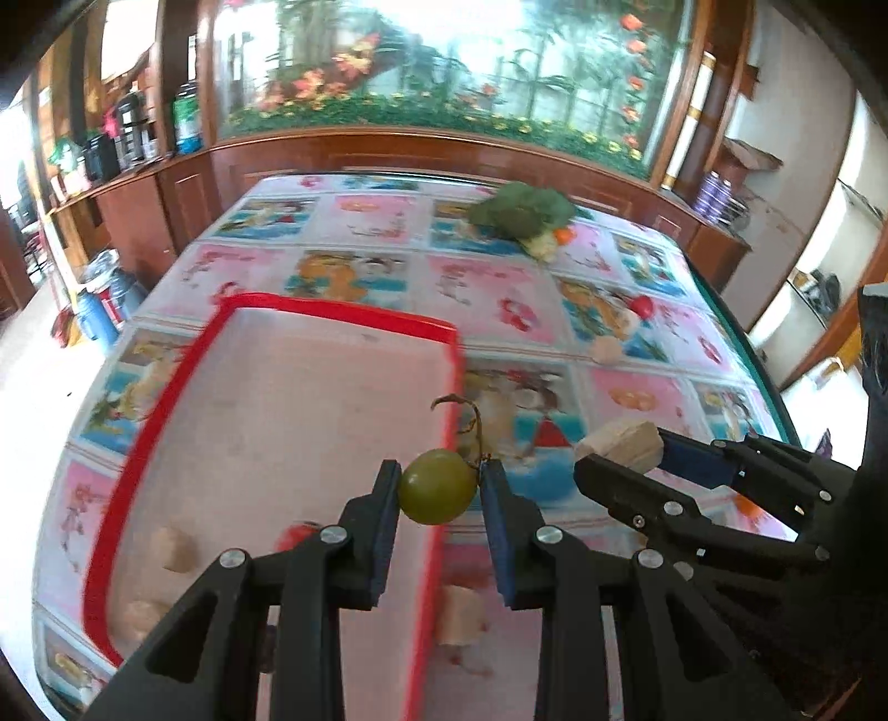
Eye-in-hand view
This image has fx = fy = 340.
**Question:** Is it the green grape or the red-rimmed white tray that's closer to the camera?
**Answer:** the green grape

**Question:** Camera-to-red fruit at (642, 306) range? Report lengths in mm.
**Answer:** 334 mm

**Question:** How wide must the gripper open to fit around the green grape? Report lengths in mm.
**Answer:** 27 mm

